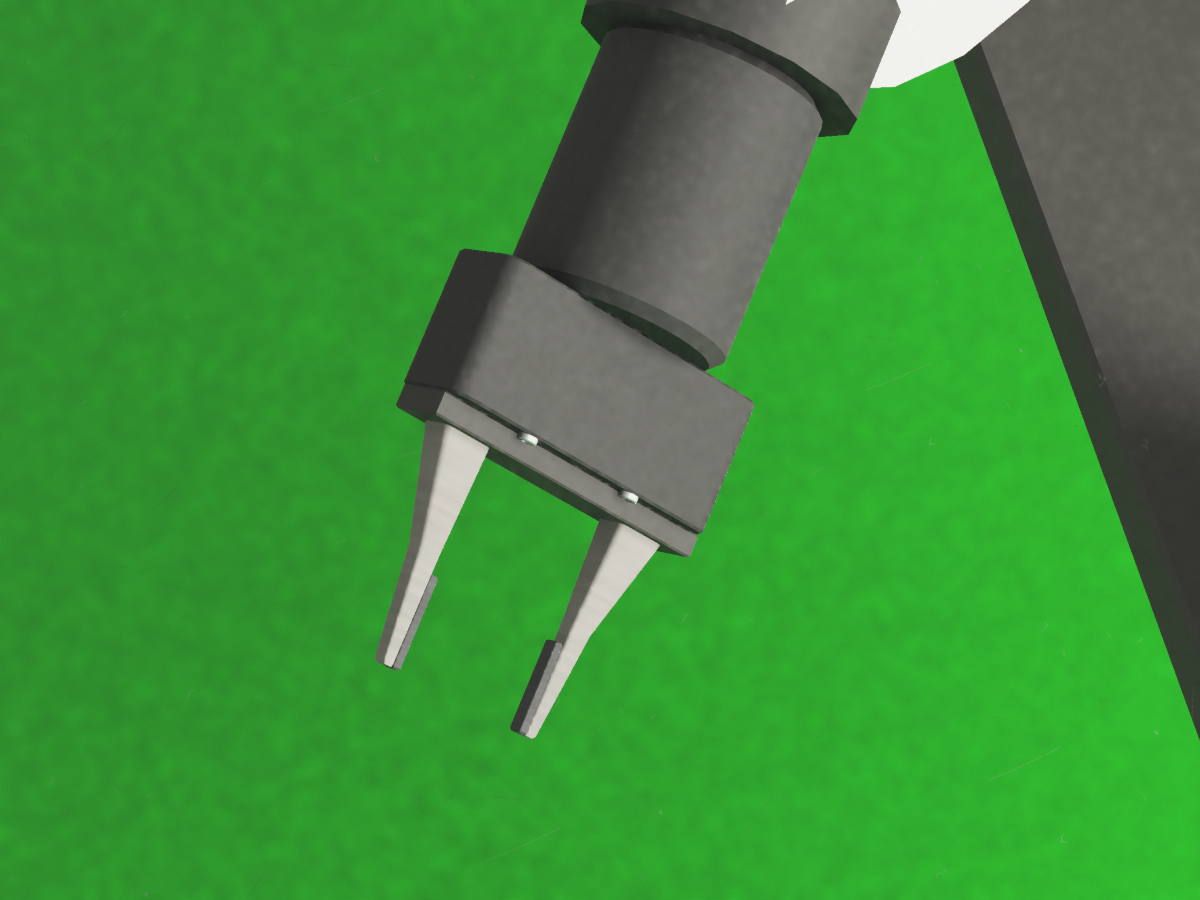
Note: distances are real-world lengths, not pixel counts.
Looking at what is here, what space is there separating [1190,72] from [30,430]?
123.0 cm

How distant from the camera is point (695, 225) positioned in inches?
35.81

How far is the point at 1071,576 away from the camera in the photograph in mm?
2419

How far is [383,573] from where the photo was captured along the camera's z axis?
240.8 centimetres

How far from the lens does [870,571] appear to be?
7.932ft

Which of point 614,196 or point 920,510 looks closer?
point 614,196

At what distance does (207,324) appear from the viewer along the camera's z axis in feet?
8.293

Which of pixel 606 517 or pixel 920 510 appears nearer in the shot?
pixel 606 517

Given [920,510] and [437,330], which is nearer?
[437,330]

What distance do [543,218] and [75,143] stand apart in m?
1.742

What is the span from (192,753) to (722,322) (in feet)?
4.739

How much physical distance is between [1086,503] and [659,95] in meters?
1.572

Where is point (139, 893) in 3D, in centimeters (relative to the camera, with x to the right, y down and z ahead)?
(-26.3, 25.3, 226.2)

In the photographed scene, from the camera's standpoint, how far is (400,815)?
229.9 centimetres

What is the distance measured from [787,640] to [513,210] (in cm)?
38.3

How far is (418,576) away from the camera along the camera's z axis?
901 mm

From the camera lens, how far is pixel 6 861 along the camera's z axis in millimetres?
2273

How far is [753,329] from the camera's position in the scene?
2536 millimetres

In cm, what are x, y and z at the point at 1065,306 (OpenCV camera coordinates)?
(15.5, -4.8, 132.1)

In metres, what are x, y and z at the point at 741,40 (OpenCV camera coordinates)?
(0.033, -0.094, 0.911)

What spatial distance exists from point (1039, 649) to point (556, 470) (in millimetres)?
1498
